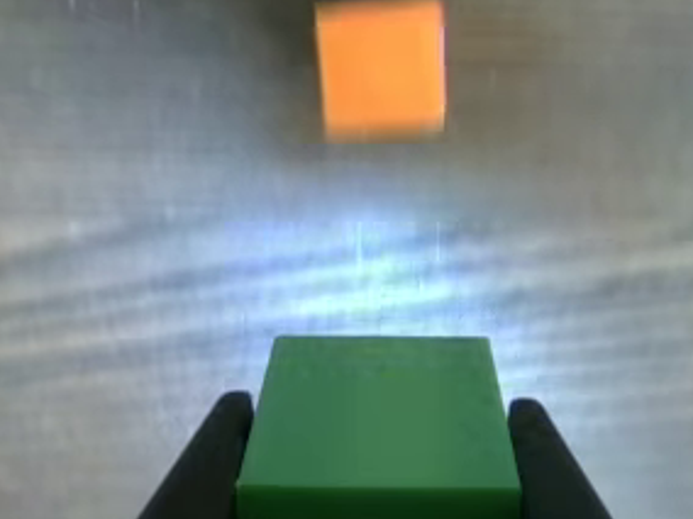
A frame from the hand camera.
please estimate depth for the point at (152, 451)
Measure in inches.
11.2 inches

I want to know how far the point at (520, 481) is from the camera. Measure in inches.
3.0 inches

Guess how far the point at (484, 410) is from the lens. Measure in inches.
3.3 inches

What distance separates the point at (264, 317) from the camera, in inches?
10.6 inches

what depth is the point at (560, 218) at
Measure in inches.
10.0 inches

